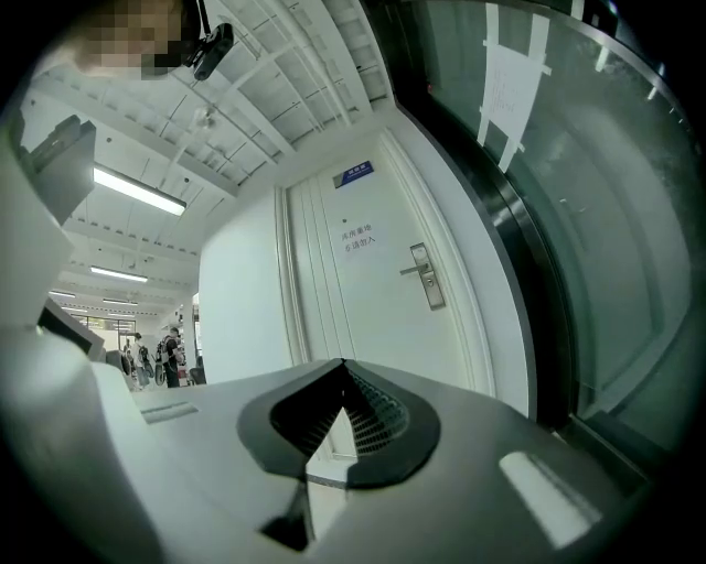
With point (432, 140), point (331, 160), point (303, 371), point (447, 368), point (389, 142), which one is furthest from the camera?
point (331, 160)

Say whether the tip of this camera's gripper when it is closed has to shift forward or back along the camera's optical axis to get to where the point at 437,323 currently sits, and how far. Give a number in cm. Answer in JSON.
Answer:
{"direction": "forward", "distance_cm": 62.2}

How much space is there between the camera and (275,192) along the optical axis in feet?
4.11

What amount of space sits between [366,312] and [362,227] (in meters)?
0.49

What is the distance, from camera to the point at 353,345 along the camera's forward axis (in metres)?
0.87

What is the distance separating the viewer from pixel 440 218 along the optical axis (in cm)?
74.4

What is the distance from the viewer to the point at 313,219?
1.11 m

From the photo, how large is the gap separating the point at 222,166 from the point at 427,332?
237.1 centimetres

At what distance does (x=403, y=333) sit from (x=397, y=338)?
1.56 inches

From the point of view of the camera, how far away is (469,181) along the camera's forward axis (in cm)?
65.3

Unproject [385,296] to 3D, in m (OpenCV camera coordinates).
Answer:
(0.177, 0.099, 0.846)

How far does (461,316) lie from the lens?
659 mm

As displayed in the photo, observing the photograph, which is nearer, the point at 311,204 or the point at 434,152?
the point at 434,152

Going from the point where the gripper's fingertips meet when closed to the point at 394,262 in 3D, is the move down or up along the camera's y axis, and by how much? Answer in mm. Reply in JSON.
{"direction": "up", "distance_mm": 132}

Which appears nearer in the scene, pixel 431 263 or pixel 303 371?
pixel 303 371

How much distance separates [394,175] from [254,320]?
1.40 meters

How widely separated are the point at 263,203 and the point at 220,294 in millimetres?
979

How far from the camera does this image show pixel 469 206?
0.71 meters

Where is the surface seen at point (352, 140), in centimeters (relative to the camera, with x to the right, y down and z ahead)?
(0.9, -106.6, 107.5)

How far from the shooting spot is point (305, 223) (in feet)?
3.73

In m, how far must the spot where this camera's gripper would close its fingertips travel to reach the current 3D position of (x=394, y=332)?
0.76

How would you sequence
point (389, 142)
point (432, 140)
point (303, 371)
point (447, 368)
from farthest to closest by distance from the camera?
point (389, 142) > point (432, 140) > point (447, 368) > point (303, 371)

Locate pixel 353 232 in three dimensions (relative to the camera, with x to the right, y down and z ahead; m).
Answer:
(0.013, -0.268, 0.973)

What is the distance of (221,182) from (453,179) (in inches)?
86.59

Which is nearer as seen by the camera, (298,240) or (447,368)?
(447,368)

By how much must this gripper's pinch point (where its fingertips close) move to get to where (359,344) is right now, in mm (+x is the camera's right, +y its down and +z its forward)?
(48, 306, 753)

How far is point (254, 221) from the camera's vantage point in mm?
1331
